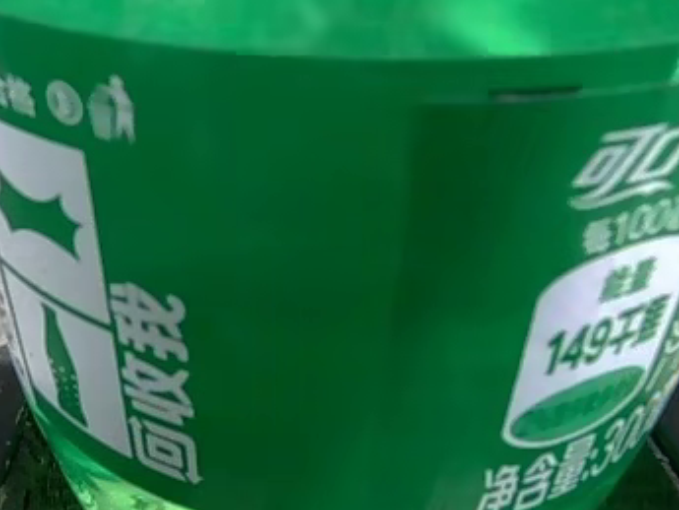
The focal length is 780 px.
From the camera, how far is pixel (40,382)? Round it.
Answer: Approximately 0.06 metres.
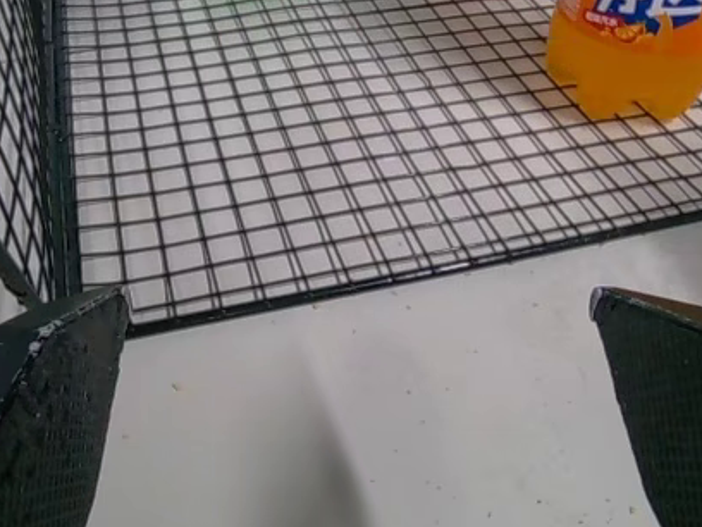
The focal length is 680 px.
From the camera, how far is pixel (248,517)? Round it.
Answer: Approximately 0.15 metres.
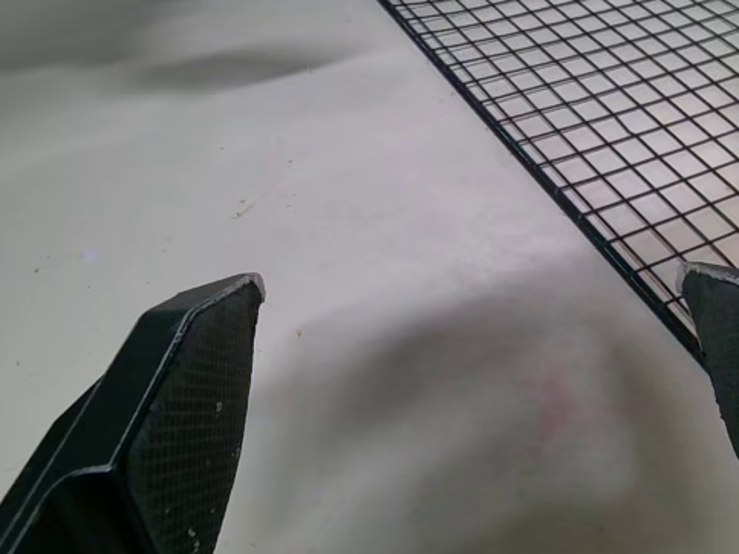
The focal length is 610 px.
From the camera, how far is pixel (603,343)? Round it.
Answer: Approximately 0.15 metres.
